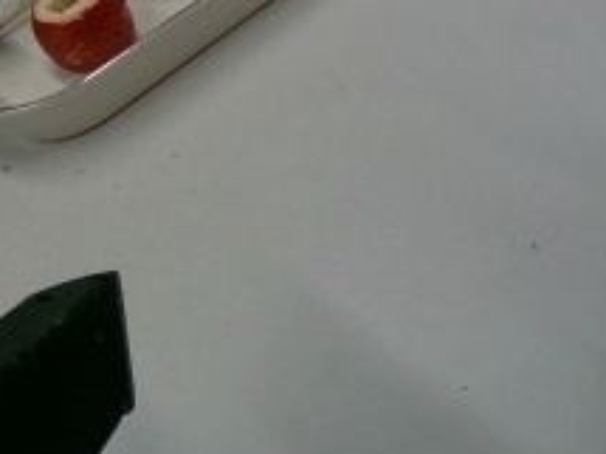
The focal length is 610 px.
How far does pixel (452, 297) lie from the point of view of this shot (cm)? Just the number.
12.8
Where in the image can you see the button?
Button not found
Need the camera-distance difference: the tray at (193, 18) minus pixel (311, 407). (in cm) Just the number.
7.1
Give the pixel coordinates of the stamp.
Not found
